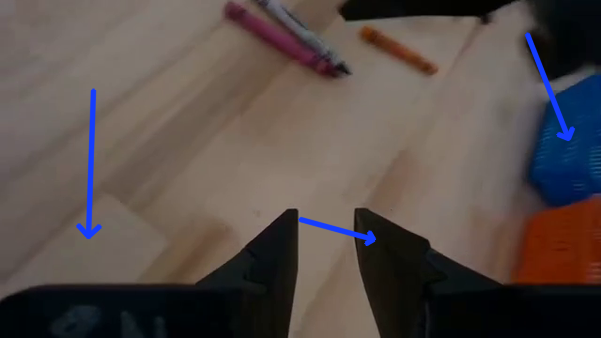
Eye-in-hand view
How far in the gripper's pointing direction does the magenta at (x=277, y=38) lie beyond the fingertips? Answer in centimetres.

roughly 13.7 centimetres

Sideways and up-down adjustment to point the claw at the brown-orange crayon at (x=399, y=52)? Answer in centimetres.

7.5 centimetres to the right, 6.4 centimetres up

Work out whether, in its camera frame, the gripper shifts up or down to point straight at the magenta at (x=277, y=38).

up

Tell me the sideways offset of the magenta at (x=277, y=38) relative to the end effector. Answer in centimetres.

2.8 centimetres to the left

